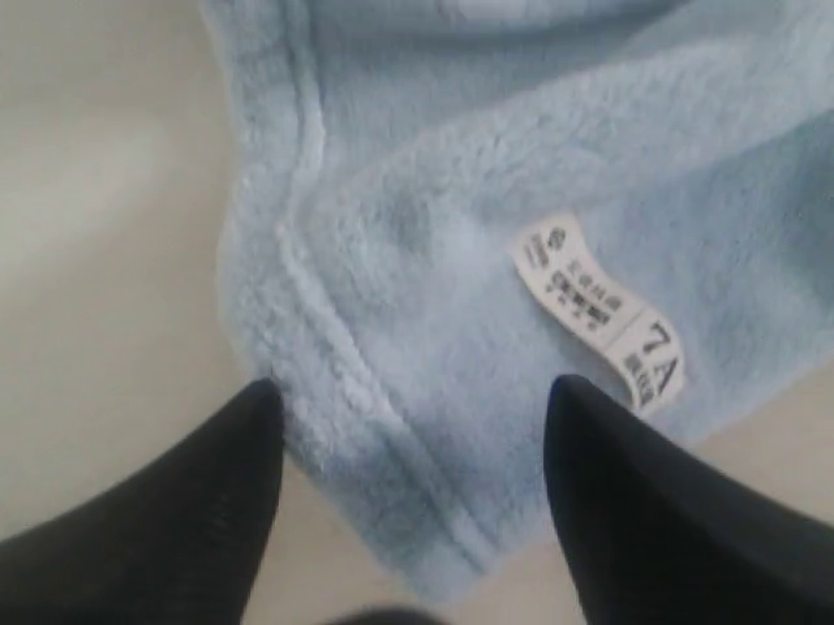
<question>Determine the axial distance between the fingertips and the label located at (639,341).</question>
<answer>Roughly 4.9 cm.</answer>
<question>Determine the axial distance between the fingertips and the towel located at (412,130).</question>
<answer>Roughly 6.6 cm.</answer>
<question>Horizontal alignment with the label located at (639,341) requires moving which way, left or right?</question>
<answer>Right.</answer>
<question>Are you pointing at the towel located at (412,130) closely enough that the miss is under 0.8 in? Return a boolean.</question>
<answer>False</answer>
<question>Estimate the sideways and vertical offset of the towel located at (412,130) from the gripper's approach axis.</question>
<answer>Left 0.2 cm; up 5.1 cm.</answer>
